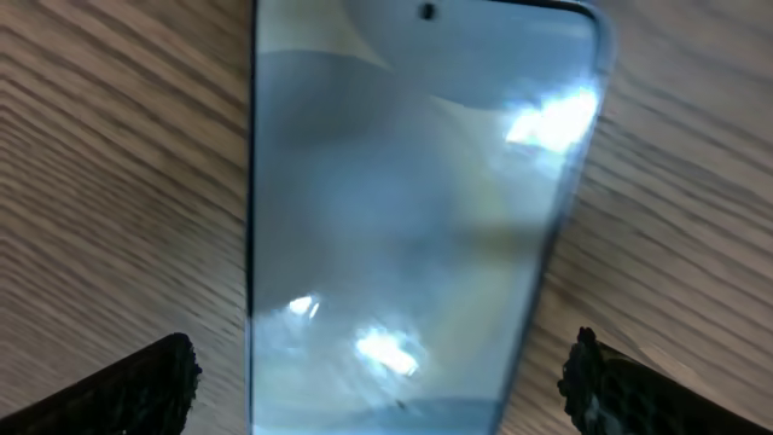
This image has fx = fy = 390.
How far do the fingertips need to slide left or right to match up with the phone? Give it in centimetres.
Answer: Right 0.7 centimeters
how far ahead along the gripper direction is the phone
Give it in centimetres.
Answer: 1.7 centimeters
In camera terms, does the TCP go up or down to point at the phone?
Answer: Up
